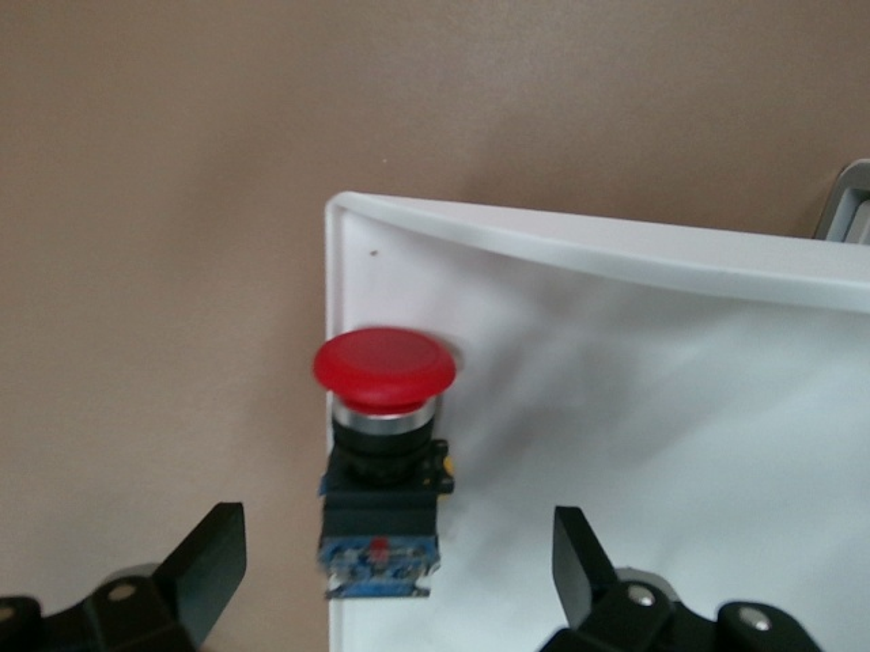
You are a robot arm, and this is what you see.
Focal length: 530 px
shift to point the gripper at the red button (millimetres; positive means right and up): [-7, 46]
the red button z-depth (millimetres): 165
